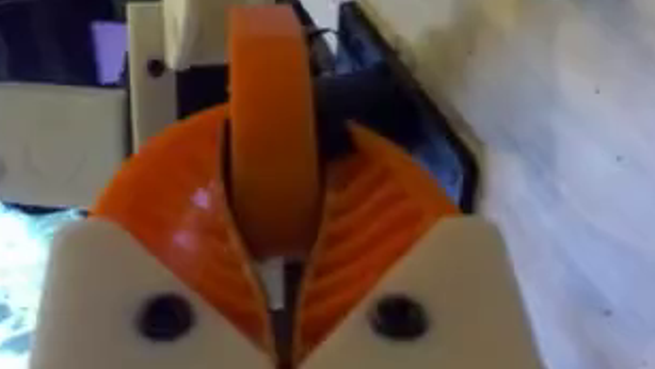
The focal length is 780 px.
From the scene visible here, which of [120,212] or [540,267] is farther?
[540,267]

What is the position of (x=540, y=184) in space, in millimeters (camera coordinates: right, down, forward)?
(109, -1, 415)

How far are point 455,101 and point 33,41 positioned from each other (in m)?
1.939

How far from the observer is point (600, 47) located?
348 millimetres

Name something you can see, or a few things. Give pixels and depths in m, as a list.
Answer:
- wedge [269, 139]: 0.166 m

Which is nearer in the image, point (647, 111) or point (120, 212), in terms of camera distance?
point (120, 212)

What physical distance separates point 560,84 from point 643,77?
0.179 feet

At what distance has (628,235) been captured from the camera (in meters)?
0.360

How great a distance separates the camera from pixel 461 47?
0.460 m

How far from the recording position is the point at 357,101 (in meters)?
0.536

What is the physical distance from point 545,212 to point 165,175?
0.959 ft

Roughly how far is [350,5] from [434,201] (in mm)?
457

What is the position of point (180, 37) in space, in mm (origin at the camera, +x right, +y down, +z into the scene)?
(-64, -64, 334)

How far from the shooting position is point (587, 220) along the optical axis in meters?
0.384

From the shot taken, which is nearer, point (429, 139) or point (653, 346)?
point (653, 346)

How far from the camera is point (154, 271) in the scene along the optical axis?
5.50 inches

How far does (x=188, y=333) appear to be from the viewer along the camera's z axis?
0.422 feet

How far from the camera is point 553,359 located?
44.2 cm
